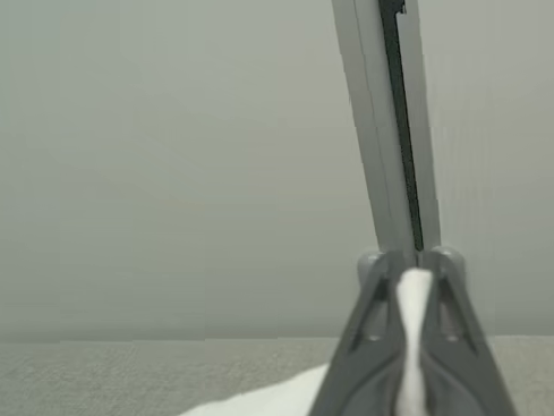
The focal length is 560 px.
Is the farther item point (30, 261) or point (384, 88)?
point (30, 261)

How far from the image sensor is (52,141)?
0.621 meters

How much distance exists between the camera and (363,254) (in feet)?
1.837

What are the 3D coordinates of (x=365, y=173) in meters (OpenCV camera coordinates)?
(0.081, -0.032, 0.521)

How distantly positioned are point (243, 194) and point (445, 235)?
0.667ft

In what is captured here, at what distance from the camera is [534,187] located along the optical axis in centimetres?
47.6

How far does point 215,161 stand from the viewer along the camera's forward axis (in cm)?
56.8

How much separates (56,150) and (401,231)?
1.157 ft

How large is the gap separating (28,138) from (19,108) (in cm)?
3.1

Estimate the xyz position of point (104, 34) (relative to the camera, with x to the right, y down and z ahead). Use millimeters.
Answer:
(-146, -151, 547)

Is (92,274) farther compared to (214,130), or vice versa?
(92,274)

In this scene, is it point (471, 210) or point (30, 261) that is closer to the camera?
point (471, 210)

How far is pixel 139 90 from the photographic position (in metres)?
0.561

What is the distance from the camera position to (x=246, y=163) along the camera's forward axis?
1.830 ft

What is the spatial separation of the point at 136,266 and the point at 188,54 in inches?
9.92

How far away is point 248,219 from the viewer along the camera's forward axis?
58.5 cm

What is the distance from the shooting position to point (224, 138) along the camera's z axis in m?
0.553
